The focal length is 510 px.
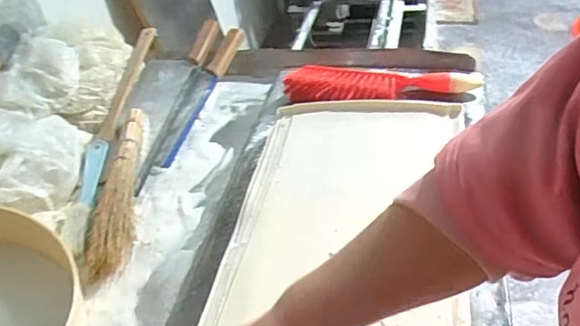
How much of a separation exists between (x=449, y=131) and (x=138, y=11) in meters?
0.92

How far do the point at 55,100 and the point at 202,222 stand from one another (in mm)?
347

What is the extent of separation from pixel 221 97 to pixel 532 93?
74.2 centimetres

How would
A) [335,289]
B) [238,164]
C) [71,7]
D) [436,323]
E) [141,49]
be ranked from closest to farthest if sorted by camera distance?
[335,289], [436,323], [238,164], [141,49], [71,7]

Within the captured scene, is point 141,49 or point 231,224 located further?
point 141,49

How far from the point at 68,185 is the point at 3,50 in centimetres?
29.8

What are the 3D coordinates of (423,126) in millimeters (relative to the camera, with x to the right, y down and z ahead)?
(172, -47, 659)

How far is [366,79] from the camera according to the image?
34.37 inches

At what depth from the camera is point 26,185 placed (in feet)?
2.41

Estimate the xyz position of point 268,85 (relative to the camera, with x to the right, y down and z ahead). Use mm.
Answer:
(-41, -153, 1013)

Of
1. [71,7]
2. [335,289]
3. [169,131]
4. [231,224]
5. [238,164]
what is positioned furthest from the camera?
[71,7]

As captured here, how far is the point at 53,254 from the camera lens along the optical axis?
0.67 m

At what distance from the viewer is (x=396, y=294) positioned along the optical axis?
0.36 m

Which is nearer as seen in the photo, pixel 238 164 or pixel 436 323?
pixel 436 323

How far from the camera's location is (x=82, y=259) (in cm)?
67.8

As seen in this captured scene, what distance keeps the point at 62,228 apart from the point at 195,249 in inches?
7.34

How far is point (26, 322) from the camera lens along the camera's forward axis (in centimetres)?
62.4

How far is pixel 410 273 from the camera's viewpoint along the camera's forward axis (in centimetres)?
35.4

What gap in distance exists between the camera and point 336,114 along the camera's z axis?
691 mm

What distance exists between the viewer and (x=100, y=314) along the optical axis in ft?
2.10

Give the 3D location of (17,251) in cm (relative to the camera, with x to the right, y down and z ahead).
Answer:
(-35.0, 11.4, 66.9)

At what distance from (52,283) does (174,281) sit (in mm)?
152

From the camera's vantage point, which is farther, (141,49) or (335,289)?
(141,49)
